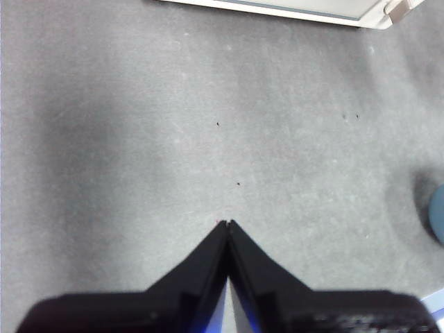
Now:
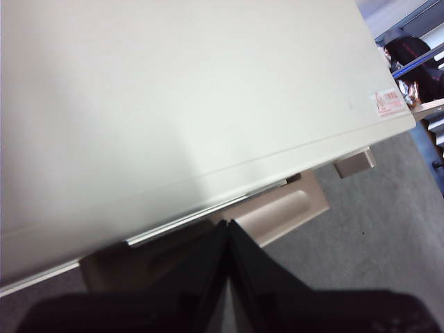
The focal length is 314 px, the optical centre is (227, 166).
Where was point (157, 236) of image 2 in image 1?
out of view
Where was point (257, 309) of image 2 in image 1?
on the gripper
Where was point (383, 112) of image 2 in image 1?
out of view
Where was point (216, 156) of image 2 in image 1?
out of view
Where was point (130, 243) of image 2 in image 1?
out of view
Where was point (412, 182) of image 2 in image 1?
out of view
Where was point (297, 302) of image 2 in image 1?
on the gripper
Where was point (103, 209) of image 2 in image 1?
out of view
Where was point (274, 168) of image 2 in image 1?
out of view
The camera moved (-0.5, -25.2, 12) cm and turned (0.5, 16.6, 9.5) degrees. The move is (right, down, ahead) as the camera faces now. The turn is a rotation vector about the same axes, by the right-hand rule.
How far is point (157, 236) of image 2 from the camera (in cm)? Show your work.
In image 1: out of view, so can't triangulate
Depth ≈ 12.0 cm
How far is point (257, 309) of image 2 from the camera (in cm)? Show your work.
In image 1: it moves with the camera, so can't triangulate
Depth ≈ 7.0 cm
